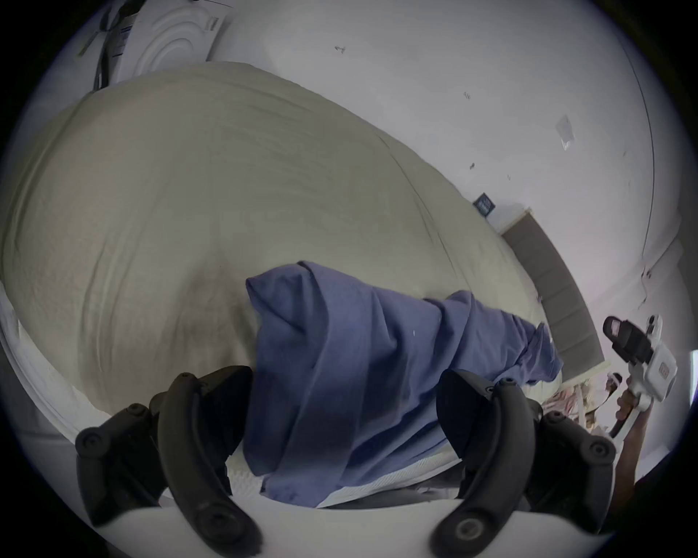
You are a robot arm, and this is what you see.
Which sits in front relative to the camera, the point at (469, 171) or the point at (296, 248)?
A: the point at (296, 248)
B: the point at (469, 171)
A
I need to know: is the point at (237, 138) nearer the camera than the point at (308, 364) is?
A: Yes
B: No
B
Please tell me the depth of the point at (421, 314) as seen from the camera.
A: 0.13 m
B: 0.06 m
A
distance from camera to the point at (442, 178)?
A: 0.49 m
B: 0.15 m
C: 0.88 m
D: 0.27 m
C
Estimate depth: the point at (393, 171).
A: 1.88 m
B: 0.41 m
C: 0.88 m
B
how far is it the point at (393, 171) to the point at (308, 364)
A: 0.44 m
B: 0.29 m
A
